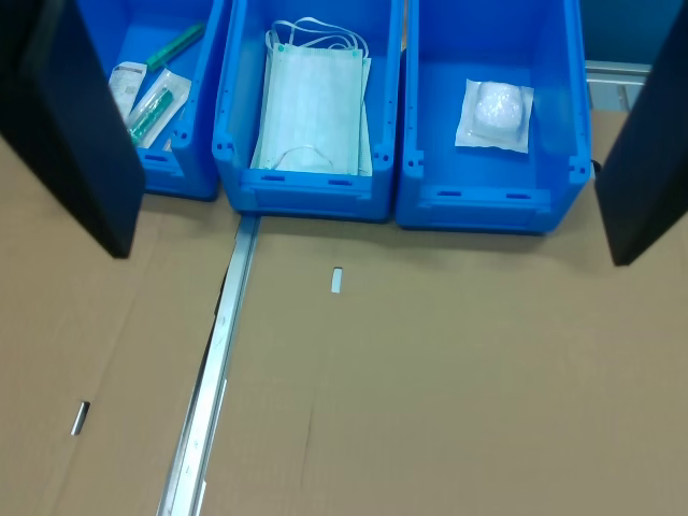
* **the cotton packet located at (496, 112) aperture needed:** 6.7 centimetres.
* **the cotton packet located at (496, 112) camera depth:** 65.3 centimetres.
